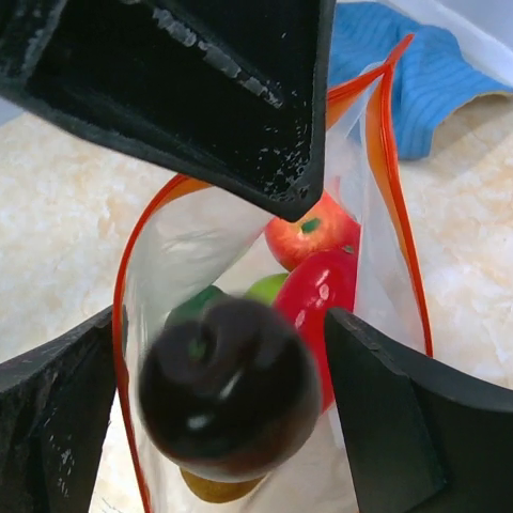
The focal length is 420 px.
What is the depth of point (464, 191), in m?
0.414
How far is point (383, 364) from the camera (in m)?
0.095
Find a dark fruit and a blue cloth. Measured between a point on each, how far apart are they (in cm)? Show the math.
Dark fruit: at (229, 384), depth ≈ 13.1 cm
Blue cloth: at (435, 82), depth ≈ 39.2 cm
Gap in the image plane ≈ 28.1 cm
Depth gap = 39.2 − 13.1 = 26.1 cm
Total distance = √(gap in the image plane² + depth gap²) = √(28.1² + 26.1²) = 38.4 cm
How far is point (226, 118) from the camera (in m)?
0.088
